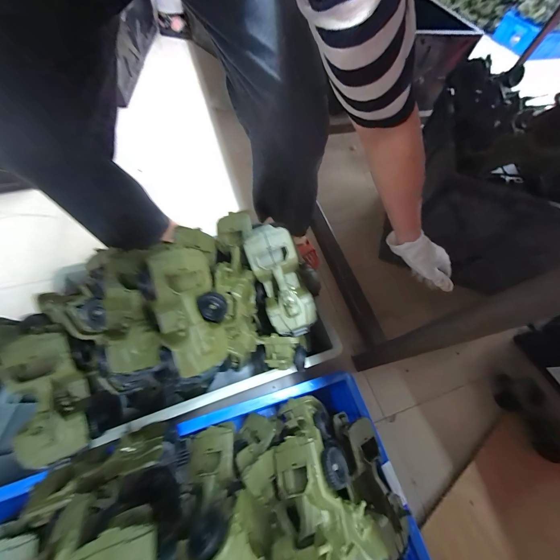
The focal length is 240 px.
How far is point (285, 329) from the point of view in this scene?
0.400 meters

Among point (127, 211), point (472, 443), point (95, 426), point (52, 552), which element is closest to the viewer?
point (52, 552)

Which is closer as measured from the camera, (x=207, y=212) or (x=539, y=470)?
(x=539, y=470)

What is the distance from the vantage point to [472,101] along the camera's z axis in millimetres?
558

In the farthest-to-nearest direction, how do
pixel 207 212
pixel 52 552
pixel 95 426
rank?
pixel 207 212 > pixel 95 426 > pixel 52 552

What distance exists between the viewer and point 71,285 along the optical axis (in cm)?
50.5

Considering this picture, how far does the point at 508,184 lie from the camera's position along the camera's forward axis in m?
0.503

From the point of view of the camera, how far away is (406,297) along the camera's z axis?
2.544 feet

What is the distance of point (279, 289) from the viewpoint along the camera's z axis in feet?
1.279

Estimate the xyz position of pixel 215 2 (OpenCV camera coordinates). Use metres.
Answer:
(-0.089, -0.382, 0.324)

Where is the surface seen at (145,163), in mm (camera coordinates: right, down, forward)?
(-819, -708, 1439)

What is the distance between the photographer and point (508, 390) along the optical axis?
1.980ft

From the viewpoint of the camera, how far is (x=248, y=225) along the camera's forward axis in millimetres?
425

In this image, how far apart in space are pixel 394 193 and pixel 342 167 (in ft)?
2.225

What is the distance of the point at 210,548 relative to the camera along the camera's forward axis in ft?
0.821

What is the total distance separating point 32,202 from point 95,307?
78.8 cm

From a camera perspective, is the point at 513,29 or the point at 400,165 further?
the point at 513,29

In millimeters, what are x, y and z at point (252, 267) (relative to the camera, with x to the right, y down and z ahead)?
(-46, -21, 389)

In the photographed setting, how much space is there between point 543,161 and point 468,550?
791 millimetres

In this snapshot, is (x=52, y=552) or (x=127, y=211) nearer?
(x=52, y=552)

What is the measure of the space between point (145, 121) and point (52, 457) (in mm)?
1748

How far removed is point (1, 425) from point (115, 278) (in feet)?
1.089

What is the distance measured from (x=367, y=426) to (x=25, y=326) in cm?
58.6
